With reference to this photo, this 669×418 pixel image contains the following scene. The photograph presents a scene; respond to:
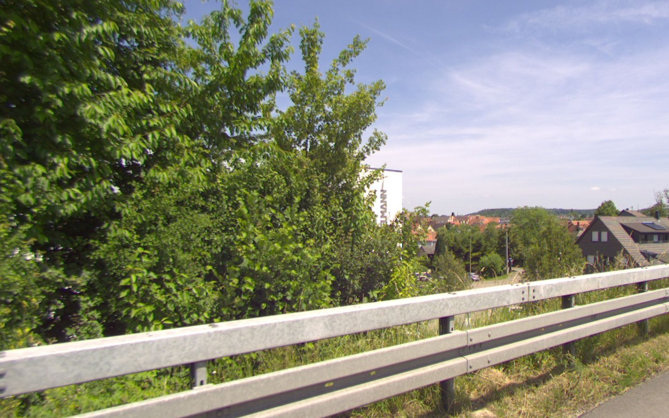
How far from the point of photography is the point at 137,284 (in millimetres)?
5600

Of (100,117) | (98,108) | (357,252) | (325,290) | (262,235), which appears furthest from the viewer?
(357,252)

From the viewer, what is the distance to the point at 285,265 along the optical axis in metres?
5.57

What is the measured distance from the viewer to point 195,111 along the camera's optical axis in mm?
6929

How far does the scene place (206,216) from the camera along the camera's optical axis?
6427 millimetres

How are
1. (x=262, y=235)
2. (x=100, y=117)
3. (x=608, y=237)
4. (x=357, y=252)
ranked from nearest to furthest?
(x=100, y=117)
(x=262, y=235)
(x=357, y=252)
(x=608, y=237)

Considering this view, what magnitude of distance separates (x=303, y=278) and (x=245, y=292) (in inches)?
50.3

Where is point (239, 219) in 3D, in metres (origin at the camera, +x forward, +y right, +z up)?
(5.95, -1.18, -0.13)

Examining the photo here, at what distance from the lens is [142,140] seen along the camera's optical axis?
21.7ft

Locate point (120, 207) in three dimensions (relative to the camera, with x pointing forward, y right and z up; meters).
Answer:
(6.30, -2.77, 0.01)

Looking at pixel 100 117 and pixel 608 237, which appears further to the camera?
pixel 608 237

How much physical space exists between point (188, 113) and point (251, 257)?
271cm

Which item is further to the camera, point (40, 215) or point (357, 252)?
point (357, 252)

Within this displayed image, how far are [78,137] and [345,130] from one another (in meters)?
3.85

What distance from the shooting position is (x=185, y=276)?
626 centimetres

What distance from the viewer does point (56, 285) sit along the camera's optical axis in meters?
5.29

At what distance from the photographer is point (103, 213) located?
18.2 feet

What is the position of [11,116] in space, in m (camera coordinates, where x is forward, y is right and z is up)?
(5.38, -3.50, 0.96)

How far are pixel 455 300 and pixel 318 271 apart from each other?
34082mm

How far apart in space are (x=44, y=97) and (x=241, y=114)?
3075mm

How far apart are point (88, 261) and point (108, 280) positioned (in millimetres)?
311

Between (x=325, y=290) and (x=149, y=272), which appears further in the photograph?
(x=325, y=290)

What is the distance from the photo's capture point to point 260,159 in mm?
6881
